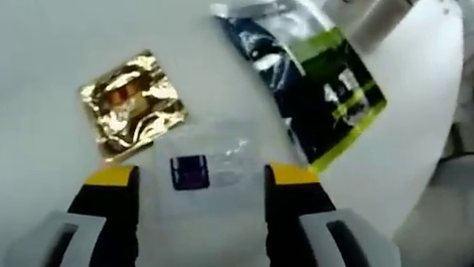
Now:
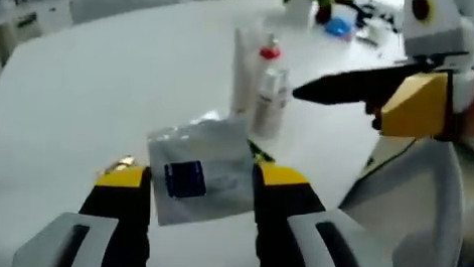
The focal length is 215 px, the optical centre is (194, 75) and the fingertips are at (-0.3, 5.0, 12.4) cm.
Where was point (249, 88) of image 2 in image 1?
out of view
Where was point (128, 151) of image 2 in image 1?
[147, 47]
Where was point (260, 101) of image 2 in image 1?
out of view
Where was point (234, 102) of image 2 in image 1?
out of view
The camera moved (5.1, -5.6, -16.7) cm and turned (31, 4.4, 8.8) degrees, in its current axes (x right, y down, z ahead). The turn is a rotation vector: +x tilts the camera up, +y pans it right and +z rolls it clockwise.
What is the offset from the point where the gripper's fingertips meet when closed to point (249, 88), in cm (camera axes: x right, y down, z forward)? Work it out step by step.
Same point in image 1: out of view, so can't triangulate
Depth by eye ≈ 33.3 cm
Right of the camera = (x − centre x) × depth ÷ focal length = (249 − 194) × 33.3 ÷ 215 = 8.5 cm
Down from the camera = (y − centre y) × depth ÷ focal length = (88 − 75) × 33.3 ÷ 215 = 2.0 cm
Offset = (right, down, depth) − fingertips = (8.5, 2.0, 33.3) − (-0.3, 5.0, 12.4) = (8.8, -3.0, 20.9) cm
Between the fingers? no
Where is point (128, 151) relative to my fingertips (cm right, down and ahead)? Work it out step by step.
Same point in image 1: (147, 47)
Lens distortion: too large to triangulate
Depth by eye ≈ 32.5 cm
Right of the camera ≈ -11.0 cm
Down from the camera ≈ 12.5 cm
Offset = (right, down, depth) − fingertips = (-11.0, 12.5, 32.5) − (-0.3, 5.0, 12.4) = (-10.7, 7.5, 20.1) cm
Between the fingers? no
